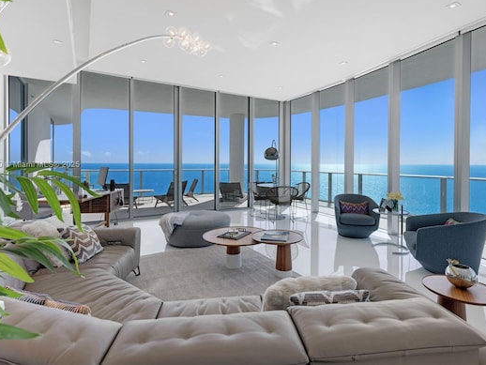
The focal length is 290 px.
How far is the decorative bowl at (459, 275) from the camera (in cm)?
189.1
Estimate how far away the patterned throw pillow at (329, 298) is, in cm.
139.3
